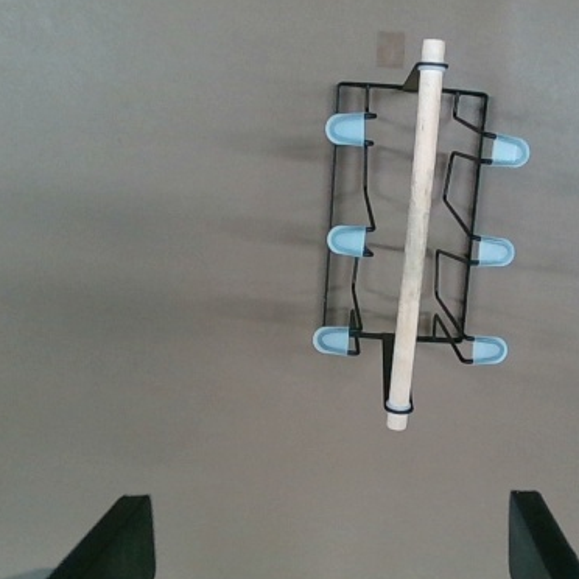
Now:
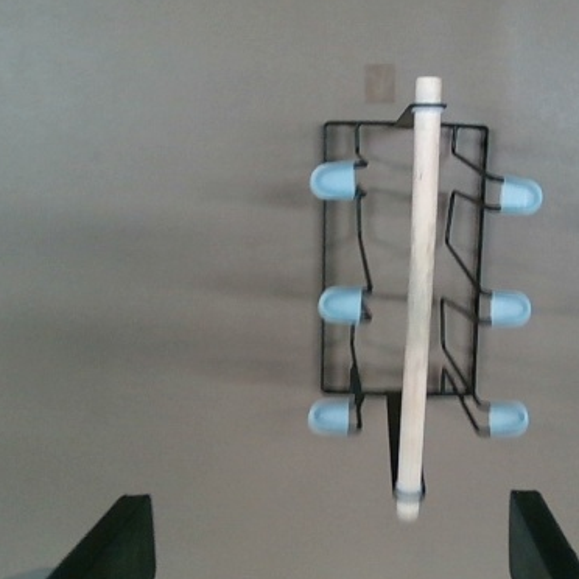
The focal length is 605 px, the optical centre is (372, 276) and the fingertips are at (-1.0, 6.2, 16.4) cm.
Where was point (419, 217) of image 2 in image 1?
[419, 162]
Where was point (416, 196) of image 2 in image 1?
[417, 144]
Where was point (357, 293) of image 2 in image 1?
[361, 231]
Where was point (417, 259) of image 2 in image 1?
[416, 199]
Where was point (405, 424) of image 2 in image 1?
[398, 347]
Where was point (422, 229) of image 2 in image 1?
[421, 173]
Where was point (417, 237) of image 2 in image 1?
[417, 180]
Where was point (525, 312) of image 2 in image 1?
[509, 254]
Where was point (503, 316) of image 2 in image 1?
[490, 257]
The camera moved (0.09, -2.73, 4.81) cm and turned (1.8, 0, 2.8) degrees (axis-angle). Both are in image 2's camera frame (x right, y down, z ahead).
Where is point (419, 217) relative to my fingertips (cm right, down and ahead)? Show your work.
Same point in image 1: (419, 162)
Lens distortion: small
Corrected for the turn = (419, 162) rotated by (-1.8, 0, -2.8) degrees = (414, 179)
Parallax in y = 179 - 217 = -38 px
Pixels from centre = 179 - 276 = -97 px
Depth = (focal length × move down - pixels from centre × move ahead) / parallax = (605 × (-2.73) - (-97) × 4.81) / (-38) = (-1651.65 - (-466.57)) / (-38) = -1185.08 / (-38) = 31.2 cm
Right of the camera = (x - centre x) × depth / focal length = (419 - 372) × 31.2 / 605 = 2.4 cm
Down from the camera = (y - centre y) × depth / focal length = (217 - 276) × 31.2 / 605 = -3.0 cm
From the fingertips = (right, down, depth) - fingertips = (2.4, -3.0, 31.2) - (-1.0, 6.2, 16.4) = (3.4, -9.2, 14.8) cm
Between the fingers? no
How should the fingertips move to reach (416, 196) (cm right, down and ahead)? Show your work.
Same point in image 1: (417, 144)
Lens distortion: small
Corrected for the turn = (417, 144) rotated by (-1.8, 0, -2.8) degrees = (411, 162)
Parallax in y = 162 - 196 = -34 px
Pixels from centre = 162 - 276 = -114 px
Depth = (focal length × move down - pixels from centre × move ahead) / parallax = (605 × (-2.73) - (-114) × 4.81) / (-34) = (-1651.65 - (-548.34)) / (-34) = -1103.31 / (-34) = 32.5 cm
Right of the camera = (x - centre x) × depth / focal length = (416 - 372) × 32.5 / 605 = 2.4 cm
Down from the camera = (y - centre y) × depth / focal length = (196 - 276) × 32.5 / 605 = -4.3 cm
From the fingertips = (right, down, depth) - fingertips = (2.4, -4.3, 32.5) - (-1.0, 6.2, 16.4) = (3.4, -10.5, 16.1) cm
Between the fingers? no
